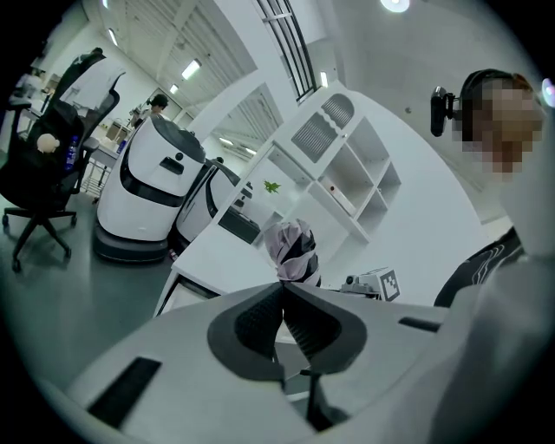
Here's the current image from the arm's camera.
Prompt: What's the depth to the umbrella at [294, 250] (millimeters)? Answer in JSON.
Response: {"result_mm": 181}

Prompt: In terms of depth, which comes first from the camera: the spot at pixel [171, 297] or the spot at pixel [310, 270]? Answer in JSON.
Response: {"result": "spot at pixel [310, 270]"}

Prompt: Calculate the distance from the spot at pixel [283, 166] to the umbrella at [294, 250]. Give it in millimeters. Answer in JSON.
Response: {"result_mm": 655}

Prompt: Report the depth value at the spot at pixel [333, 279]. Give it in millimeters. Answer in JSON.
Response: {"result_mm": 962}

Prompt: Quick check: how far is the spot at pixel [171, 297] from the spot at pixel [218, 194] (millimeters)? Answer in JSON.
Response: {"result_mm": 1031}

Prompt: How far is the spot at pixel [218, 194] from where the picture was taken (millimeters)? Answer in JSON.
Response: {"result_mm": 1151}

Prompt: For this photo, is the spot at pixel [283, 166] or the spot at pixel [381, 292] closer to the camera? Answer in JSON.
Response: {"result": "spot at pixel [381, 292]"}

